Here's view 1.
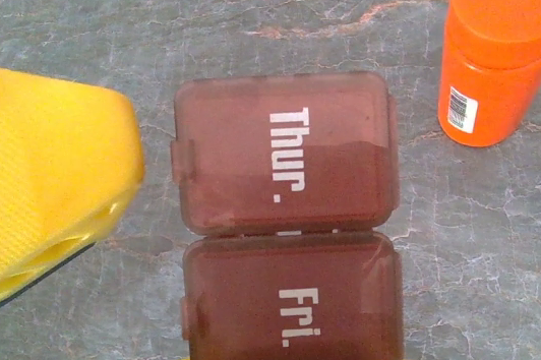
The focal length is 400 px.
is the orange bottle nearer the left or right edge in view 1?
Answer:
right
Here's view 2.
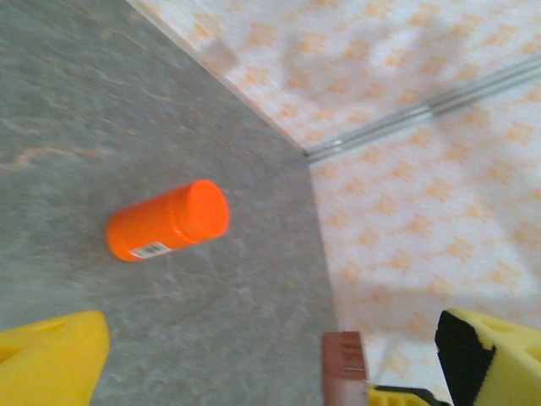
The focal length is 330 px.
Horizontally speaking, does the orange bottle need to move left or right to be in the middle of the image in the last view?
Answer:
right
